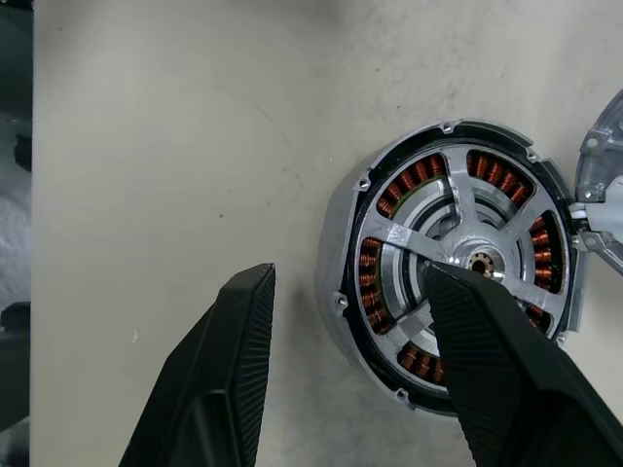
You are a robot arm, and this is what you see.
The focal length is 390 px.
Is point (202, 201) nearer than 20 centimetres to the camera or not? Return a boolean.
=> True
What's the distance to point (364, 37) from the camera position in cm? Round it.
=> 14 centimetres.
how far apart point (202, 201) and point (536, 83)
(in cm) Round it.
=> 15 centimetres.
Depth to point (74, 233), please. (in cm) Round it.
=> 11 centimetres.
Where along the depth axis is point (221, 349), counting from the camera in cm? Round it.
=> 7 centimetres.
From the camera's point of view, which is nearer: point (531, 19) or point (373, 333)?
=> Point (373, 333).
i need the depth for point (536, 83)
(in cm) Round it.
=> 17 centimetres.
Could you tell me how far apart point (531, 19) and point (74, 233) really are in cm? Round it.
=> 20 centimetres.
